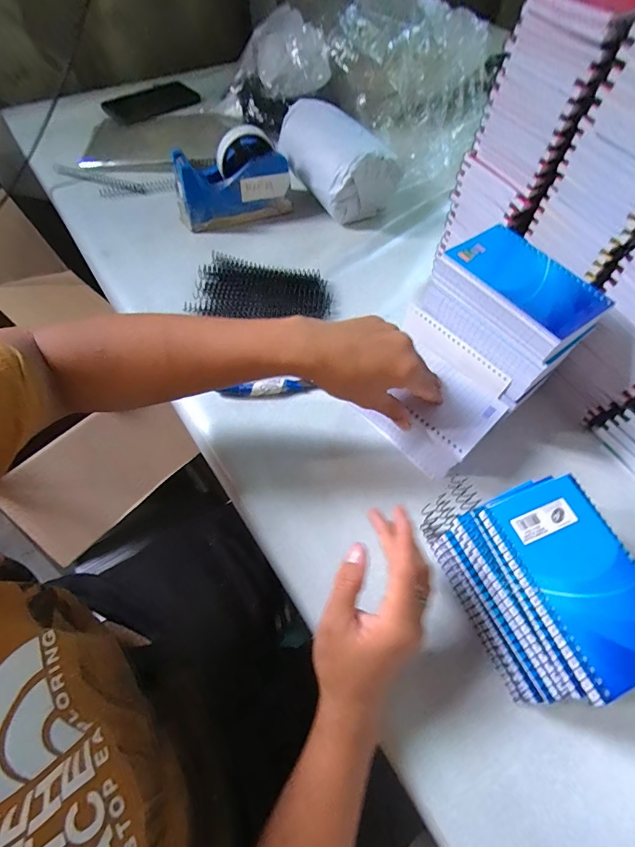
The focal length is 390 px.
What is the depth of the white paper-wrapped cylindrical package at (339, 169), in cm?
59.4
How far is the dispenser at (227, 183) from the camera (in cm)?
55.4
